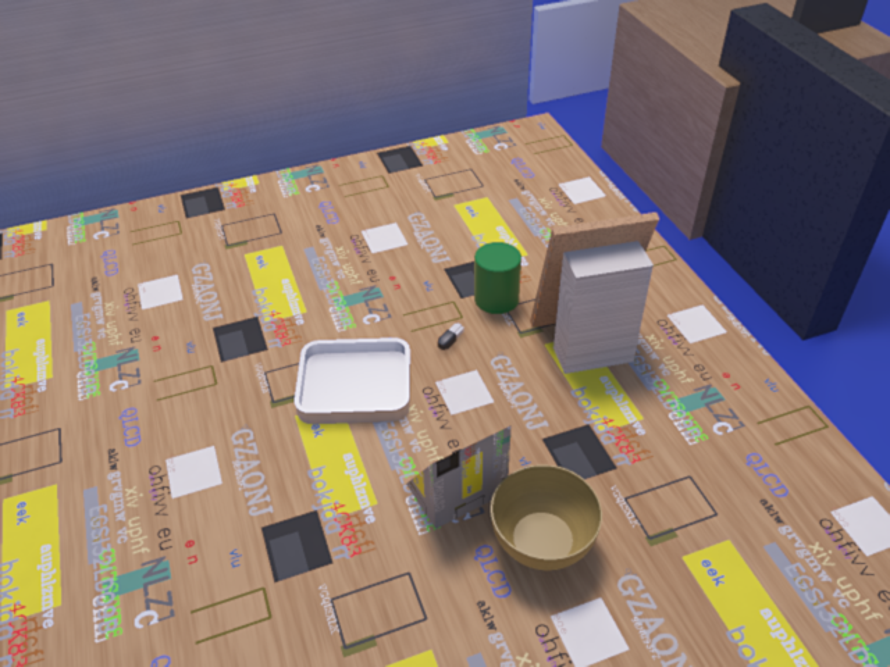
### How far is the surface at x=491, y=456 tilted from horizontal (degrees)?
90

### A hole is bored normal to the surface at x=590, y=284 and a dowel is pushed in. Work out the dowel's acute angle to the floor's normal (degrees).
90

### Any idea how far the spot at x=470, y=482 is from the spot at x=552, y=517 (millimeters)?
85

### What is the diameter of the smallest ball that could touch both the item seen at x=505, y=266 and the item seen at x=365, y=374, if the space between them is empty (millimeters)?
108

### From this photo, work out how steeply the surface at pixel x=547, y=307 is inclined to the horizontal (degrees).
75

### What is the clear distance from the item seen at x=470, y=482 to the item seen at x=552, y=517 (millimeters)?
12

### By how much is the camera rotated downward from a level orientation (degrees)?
45

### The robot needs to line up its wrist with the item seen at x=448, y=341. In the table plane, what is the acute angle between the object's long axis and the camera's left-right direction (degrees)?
54

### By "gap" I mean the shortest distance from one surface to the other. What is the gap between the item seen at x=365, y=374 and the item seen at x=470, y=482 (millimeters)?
72

